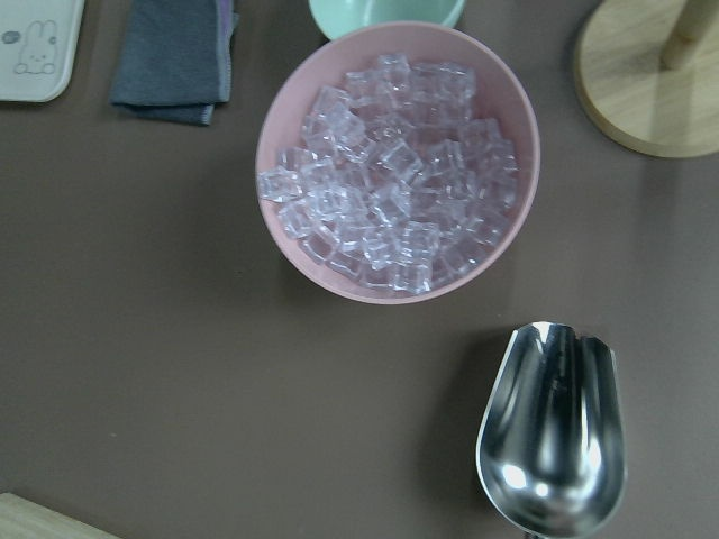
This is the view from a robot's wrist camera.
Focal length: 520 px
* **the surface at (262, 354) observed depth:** 46.3 cm
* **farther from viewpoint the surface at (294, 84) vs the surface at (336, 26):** the surface at (336, 26)
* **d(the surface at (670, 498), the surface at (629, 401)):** 7.1 cm
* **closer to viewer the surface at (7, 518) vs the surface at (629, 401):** the surface at (629, 401)
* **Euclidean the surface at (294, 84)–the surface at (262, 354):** 23.1 cm
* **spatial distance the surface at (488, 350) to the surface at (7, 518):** 46.5 cm
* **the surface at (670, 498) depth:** 36.9 cm
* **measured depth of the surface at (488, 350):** 40.8 cm
